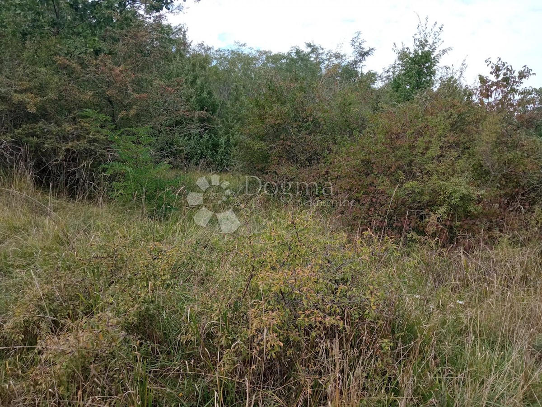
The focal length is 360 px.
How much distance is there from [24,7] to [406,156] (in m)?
6.78

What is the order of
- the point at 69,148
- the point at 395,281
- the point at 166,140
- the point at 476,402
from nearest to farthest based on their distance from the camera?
the point at 476,402 → the point at 395,281 → the point at 69,148 → the point at 166,140

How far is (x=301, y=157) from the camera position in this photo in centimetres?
652

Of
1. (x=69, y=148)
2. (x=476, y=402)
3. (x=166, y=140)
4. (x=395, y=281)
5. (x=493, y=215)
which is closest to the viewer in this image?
(x=476, y=402)

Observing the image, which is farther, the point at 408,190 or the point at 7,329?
the point at 408,190

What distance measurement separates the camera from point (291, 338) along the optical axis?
198 cm

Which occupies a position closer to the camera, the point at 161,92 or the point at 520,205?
the point at 520,205

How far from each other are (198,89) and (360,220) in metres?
6.79

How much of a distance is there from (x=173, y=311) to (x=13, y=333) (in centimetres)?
92

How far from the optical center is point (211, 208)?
17.2ft

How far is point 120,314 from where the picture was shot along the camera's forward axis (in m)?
2.16

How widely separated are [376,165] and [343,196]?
0.60 meters

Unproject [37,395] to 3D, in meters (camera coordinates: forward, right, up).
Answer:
(1.83, -1.19, -0.98)

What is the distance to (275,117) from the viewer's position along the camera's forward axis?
21.3 feet

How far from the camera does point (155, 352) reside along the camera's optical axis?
227 centimetres

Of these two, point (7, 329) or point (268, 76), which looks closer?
point (7, 329)

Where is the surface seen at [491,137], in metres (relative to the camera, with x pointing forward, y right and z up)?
(4.89, 3.00, 0.90)

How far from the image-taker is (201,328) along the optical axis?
220 centimetres

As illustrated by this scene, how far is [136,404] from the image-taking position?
1787 millimetres

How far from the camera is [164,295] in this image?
249cm

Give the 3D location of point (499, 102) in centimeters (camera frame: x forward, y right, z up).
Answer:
(610, 388, 171)

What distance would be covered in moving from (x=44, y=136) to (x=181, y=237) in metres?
3.24

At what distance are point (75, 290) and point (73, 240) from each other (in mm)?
1130
